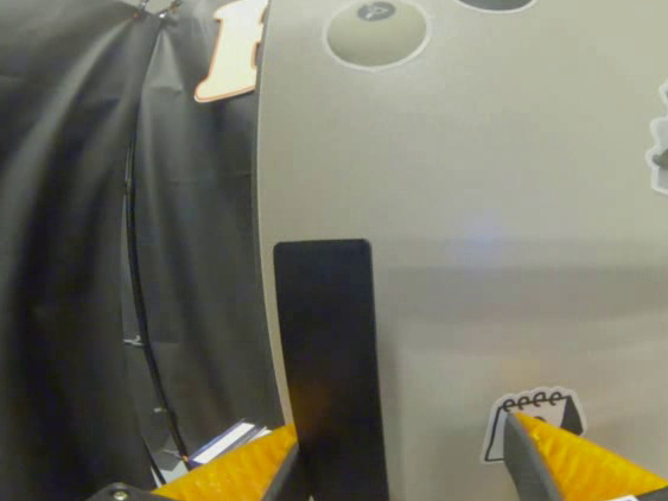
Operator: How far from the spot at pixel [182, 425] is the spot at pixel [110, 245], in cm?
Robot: It comes to 47.8 centimetres.
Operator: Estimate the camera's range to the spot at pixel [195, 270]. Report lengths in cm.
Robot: Somewhere near 74.3 centimetres.
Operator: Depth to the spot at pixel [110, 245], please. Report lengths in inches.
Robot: The camera is 29.7 inches from the spot at pixel [110, 245].
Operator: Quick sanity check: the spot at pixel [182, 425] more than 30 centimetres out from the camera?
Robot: Yep
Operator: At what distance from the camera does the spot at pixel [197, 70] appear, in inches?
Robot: 30.1 inches.
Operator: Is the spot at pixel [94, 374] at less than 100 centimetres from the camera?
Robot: Yep
